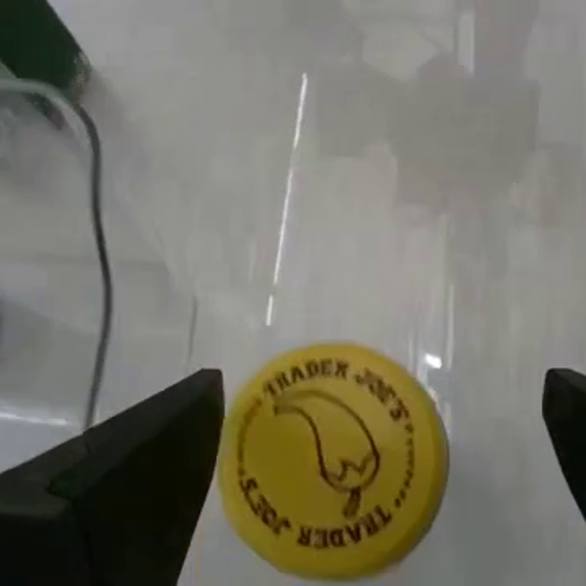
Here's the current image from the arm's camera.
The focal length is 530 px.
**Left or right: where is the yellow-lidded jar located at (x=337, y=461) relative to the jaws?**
Left.

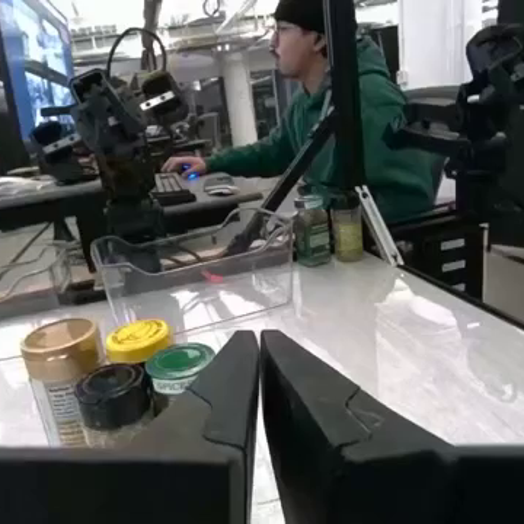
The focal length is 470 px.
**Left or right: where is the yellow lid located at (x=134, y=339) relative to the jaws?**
Left.

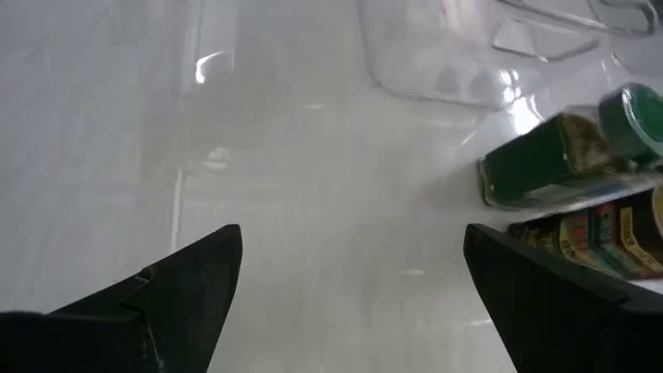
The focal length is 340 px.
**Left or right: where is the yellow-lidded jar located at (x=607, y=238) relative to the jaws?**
Right.

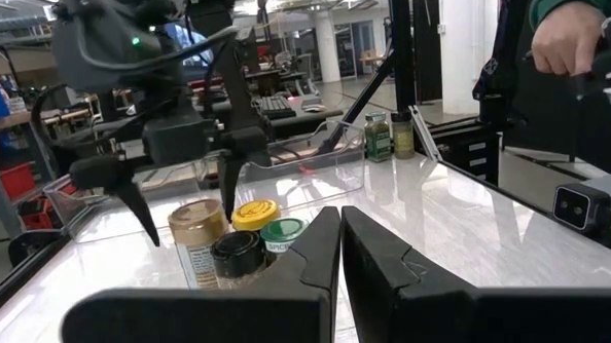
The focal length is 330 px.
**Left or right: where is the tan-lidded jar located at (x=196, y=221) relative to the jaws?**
Left.

